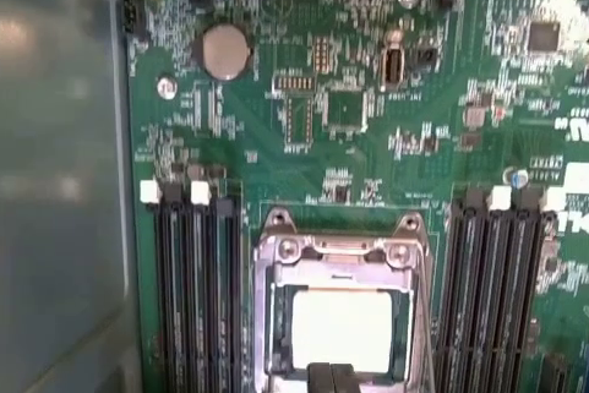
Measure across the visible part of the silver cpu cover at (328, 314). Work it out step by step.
True size ≈ 7.6 cm
Endpoints: (253, 312), (428, 317)
Apparent size = √((428 - 253)² + (317 - 312)²) = 175 px
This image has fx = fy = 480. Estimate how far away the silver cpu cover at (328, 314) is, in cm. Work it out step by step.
Depth = focal length · true size / apparent size = 480 · 7.6 / 175 = 20.8 cm
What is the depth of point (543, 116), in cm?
18.7
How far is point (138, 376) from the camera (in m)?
0.228
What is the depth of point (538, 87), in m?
0.185
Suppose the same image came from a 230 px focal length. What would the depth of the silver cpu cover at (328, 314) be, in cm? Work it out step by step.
Depth = focal length · true size / apparent size = 230 · 7.6 / 175 = 10.0 cm
